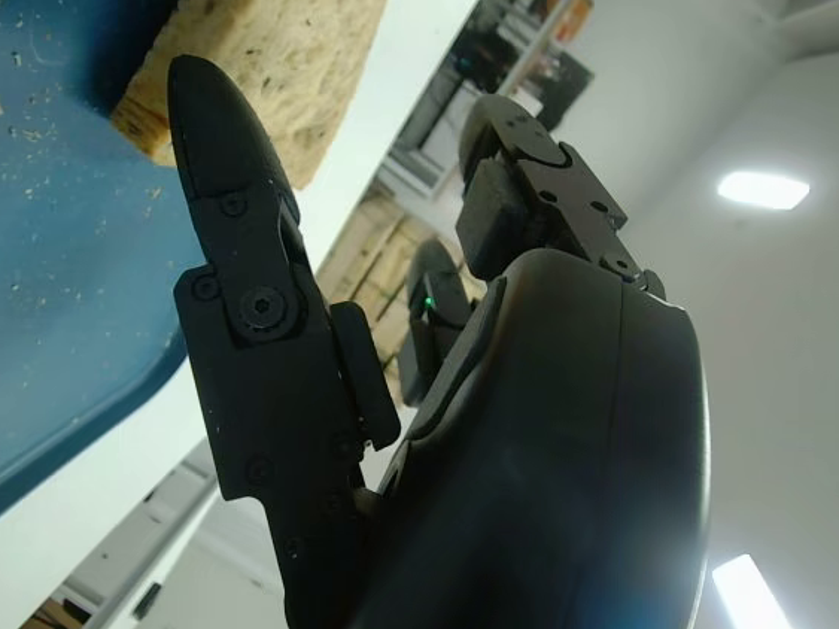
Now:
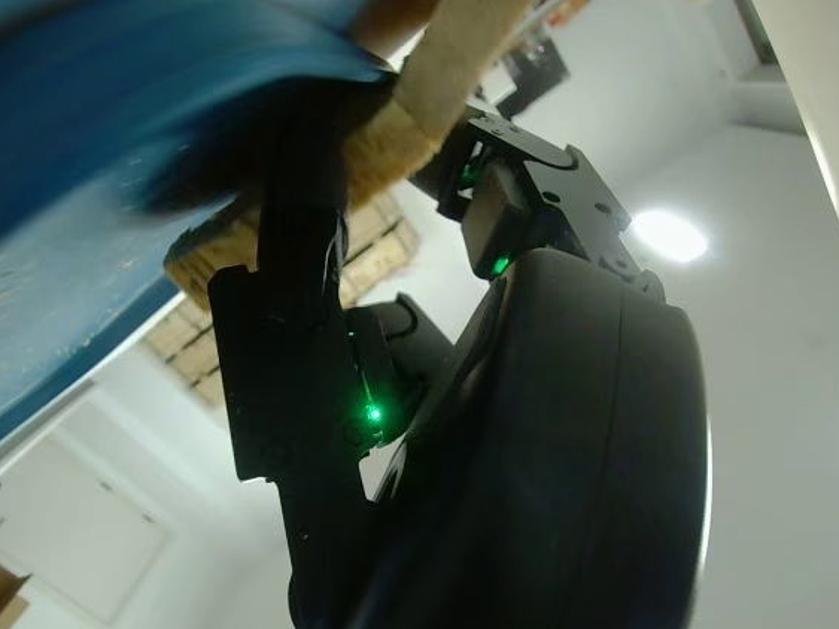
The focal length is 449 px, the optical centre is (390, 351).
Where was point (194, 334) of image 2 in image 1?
hidden
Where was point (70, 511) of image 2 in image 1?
[229, 613]
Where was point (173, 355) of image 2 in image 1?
hidden
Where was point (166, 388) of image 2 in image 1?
hidden
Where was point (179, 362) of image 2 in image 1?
hidden
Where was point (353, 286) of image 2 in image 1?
hidden
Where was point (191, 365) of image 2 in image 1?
hidden
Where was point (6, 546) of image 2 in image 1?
out of view
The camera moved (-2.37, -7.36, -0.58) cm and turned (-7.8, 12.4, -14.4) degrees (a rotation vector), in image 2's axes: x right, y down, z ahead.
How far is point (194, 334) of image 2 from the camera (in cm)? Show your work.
Same point in image 1: hidden, so can't triangulate
Depth by eye ≈ 319.0 cm
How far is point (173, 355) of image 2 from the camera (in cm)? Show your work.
Same point in image 1: hidden, so can't triangulate
Depth by eye ≈ 324.8 cm
